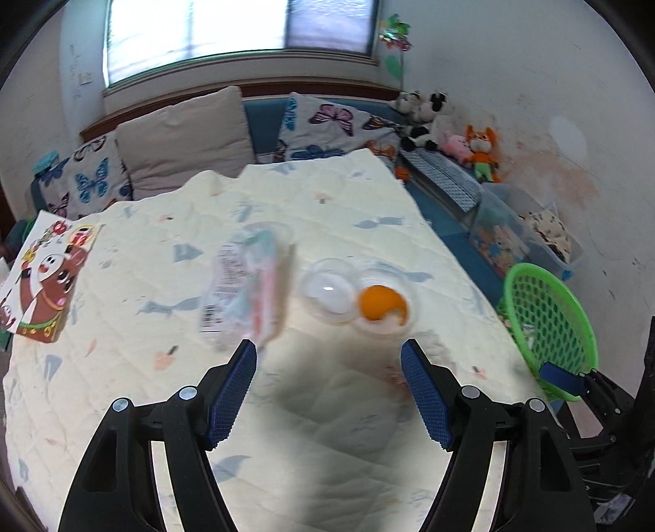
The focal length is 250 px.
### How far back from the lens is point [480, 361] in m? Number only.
0.240

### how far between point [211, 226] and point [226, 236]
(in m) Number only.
0.040

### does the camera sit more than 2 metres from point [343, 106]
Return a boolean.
False

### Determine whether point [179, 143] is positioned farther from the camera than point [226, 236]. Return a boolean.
True

